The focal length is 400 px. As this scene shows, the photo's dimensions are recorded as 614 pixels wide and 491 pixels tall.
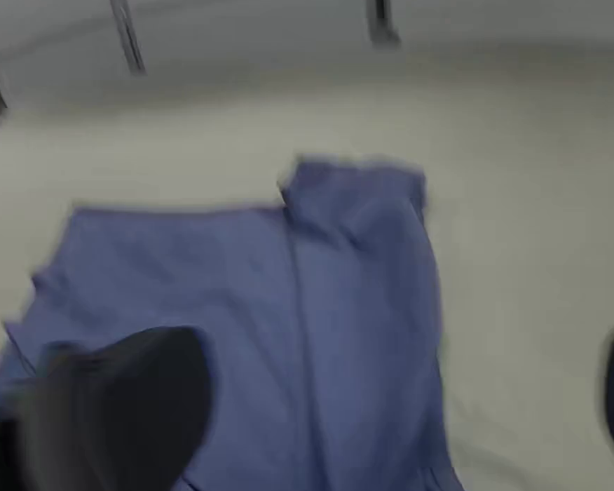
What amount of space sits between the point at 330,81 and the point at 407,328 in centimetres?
63.0

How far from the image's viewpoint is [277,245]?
49.3cm

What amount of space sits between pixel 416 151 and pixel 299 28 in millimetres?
958

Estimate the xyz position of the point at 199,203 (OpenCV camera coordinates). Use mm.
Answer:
(-160, -57, 582)

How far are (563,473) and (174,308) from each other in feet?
1.365

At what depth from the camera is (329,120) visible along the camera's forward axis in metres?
0.689

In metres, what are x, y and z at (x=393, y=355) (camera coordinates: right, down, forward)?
(0.077, 0.105, 0.366)

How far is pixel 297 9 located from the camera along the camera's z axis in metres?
1.232

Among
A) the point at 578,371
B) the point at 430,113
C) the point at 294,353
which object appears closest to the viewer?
the point at 578,371

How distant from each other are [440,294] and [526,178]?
23.6 centimetres

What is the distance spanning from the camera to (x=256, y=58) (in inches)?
54.61

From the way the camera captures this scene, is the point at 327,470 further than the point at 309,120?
No

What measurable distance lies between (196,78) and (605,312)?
40.69 inches

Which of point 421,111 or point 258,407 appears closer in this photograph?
point 258,407

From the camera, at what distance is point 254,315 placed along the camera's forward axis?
430 millimetres

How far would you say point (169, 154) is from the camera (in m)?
0.698

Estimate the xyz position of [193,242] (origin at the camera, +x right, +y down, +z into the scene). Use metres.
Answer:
(-0.151, 0.000, 0.526)

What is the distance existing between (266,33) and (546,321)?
1.337 m

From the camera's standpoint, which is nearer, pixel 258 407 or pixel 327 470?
pixel 327 470

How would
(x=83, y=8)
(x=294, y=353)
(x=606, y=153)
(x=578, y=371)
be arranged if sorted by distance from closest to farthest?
(x=578, y=371)
(x=294, y=353)
(x=606, y=153)
(x=83, y=8)

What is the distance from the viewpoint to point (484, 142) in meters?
0.563

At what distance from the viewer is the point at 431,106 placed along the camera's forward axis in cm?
66.9

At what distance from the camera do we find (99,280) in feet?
1.654
